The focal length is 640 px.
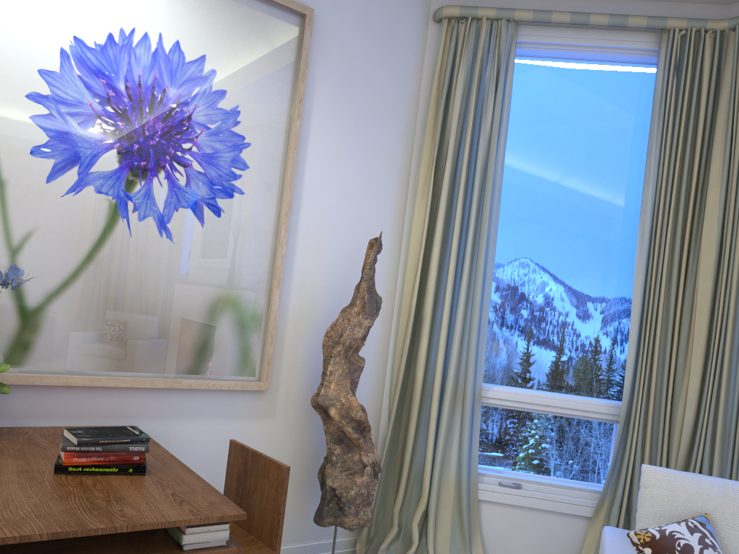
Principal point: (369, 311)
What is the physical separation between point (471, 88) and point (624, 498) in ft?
5.90

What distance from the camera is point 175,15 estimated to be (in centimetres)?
215

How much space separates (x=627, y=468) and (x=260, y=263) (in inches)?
66.3

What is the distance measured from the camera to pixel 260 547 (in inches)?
73.6

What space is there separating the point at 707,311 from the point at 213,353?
1.90m

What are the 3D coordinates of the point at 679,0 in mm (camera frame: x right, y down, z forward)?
(1274, -1278, 2626)

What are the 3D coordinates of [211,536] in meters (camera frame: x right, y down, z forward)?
(-0.35, 0.50, 1.42)

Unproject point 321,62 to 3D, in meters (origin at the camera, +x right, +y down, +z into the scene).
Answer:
(-0.19, -0.97, 2.49)

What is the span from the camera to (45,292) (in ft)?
6.52

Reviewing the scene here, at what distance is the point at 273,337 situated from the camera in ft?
7.97

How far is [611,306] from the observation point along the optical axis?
108 inches

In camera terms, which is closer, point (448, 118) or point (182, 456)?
point (182, 456)

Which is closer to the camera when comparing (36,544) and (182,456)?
(36,544)

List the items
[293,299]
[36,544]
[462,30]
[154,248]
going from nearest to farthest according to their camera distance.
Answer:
[36,544], [154,248], [293,299], [462,30]

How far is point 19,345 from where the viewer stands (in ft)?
6.42

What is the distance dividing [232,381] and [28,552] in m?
1.10

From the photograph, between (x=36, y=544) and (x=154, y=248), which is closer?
(x=36, y=544)

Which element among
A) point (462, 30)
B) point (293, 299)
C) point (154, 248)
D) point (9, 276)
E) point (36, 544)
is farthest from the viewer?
point (462, 30)

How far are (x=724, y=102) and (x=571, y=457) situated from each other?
155 cm

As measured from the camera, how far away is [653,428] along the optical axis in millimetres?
2612

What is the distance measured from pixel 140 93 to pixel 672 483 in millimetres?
2098

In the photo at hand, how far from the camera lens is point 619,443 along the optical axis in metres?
2.60

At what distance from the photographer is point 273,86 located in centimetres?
237
